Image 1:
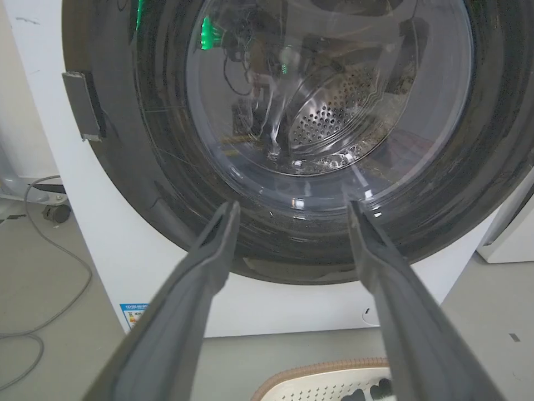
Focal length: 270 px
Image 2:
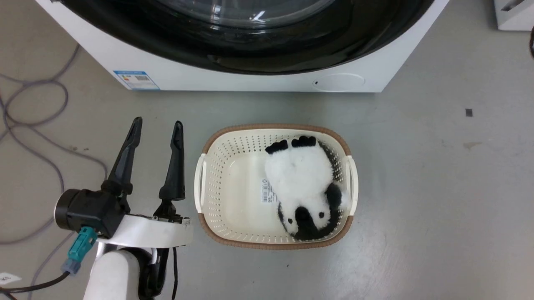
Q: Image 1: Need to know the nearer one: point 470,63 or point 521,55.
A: point 521,55
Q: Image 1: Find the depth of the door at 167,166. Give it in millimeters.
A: 302 mm
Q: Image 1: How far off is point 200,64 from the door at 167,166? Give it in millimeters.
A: 111 mm
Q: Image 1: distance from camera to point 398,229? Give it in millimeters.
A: 344 mm
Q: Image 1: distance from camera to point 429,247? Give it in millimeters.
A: 347 mm
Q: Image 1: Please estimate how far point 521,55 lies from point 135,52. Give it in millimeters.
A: 364 mm
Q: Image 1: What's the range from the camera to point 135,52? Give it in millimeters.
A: 245 mm
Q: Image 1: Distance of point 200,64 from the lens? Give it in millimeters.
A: 283 mm
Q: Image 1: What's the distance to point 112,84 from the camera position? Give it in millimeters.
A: 252 mm
